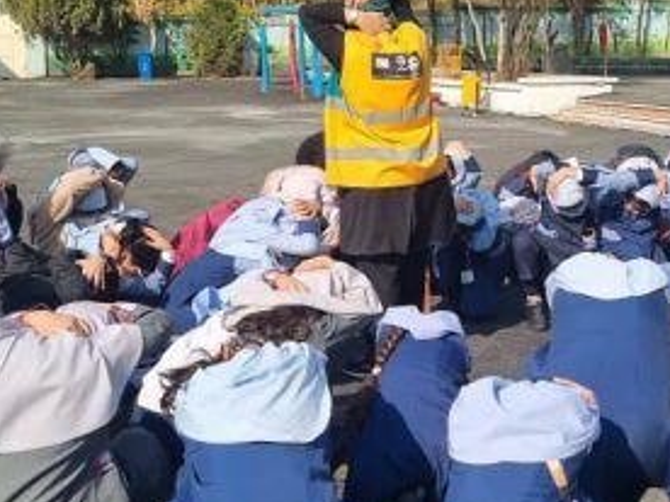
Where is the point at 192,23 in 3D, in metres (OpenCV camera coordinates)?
(-4.92, -7.96, 39.20)

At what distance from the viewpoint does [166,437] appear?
3.98 metres

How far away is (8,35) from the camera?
41367 millimetres

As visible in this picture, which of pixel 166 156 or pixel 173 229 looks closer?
pixel 173 229

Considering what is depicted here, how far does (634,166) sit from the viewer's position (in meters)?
6.81

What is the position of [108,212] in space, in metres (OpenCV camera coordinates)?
(-1.23, -0.21, 6.12)

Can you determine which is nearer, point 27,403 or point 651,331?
point 27,403

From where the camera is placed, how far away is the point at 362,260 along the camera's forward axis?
5.29m

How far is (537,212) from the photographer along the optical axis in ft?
23.0

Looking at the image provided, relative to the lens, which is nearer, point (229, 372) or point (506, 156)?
point (229, 372)

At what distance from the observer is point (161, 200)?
1160 cm

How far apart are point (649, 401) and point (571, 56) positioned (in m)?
35.8

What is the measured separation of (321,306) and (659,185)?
3543 millimetres

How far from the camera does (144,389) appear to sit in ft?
11.3

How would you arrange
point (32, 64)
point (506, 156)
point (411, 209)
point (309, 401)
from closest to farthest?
point (309, 401) < point (411, 209) < point (506, 156) < point (32, 64)

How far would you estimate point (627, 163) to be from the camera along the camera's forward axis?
6.91 metres

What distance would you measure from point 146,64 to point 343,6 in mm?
34489

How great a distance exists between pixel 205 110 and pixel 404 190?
747 inches

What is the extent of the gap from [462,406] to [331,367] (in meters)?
1.08

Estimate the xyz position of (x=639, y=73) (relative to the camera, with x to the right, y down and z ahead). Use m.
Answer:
(9.62, -5.60, 34.47)

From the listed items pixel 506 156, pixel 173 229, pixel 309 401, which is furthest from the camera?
pixel 506 156

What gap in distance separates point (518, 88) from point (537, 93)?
57cm

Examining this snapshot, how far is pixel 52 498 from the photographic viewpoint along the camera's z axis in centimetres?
313
